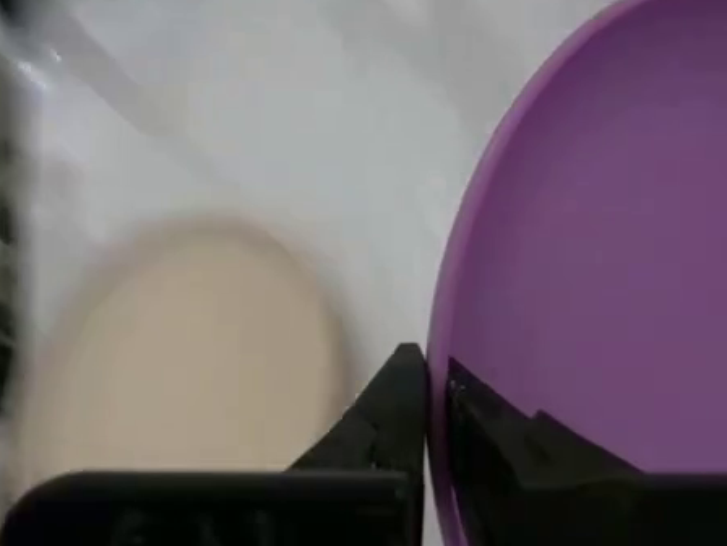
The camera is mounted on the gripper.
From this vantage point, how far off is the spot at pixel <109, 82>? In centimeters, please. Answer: It's roughly 43.0 cm from the lens.
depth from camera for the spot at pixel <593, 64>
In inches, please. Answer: Its depth is about 4.7 in.
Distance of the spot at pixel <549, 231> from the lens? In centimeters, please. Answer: Approximately 12.3 cm.
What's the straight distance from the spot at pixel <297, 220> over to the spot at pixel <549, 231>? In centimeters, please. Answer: ~21.1 cm
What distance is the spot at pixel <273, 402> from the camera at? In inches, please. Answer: I'd estimate 10.5 in.
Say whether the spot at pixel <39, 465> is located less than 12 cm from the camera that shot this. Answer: No.
